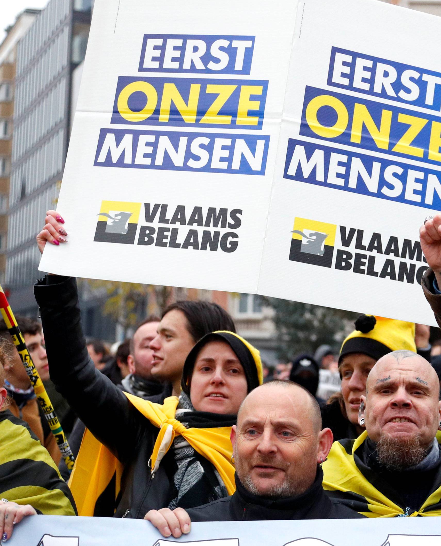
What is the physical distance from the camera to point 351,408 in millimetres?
3590

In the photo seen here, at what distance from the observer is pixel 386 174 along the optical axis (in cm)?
317

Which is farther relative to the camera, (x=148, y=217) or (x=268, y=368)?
(x=268, y=368)

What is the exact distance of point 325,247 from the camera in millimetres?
3036

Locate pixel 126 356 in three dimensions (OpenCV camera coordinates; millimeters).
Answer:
(-673, 594, 5928)

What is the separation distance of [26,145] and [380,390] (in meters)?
51.7

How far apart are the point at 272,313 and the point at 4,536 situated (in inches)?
1239

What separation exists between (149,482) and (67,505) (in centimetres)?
31

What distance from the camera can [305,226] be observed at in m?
3.04

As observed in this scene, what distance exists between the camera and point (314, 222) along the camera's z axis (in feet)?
10.0

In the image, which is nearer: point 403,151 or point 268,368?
point 403,151

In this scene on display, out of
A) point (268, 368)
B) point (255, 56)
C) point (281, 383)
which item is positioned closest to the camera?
point (281, 383)

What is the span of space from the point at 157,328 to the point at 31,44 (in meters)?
52.8

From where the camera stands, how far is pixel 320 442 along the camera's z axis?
2.76 meters

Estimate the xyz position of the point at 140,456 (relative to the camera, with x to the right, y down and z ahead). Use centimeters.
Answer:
(-30, 68, 307)

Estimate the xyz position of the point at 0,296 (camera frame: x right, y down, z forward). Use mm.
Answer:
(-845, 91, 3192)

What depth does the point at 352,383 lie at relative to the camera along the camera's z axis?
3.67m

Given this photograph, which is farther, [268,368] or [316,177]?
[268,368]

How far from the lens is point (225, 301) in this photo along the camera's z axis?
3385 cm

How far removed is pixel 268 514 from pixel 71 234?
124 centimetres

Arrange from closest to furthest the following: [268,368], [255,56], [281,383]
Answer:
1. [281,383]
2. [255,56]
3. [268,368]

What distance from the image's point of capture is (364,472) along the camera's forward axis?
2904 mm

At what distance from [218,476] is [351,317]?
72.7 feet
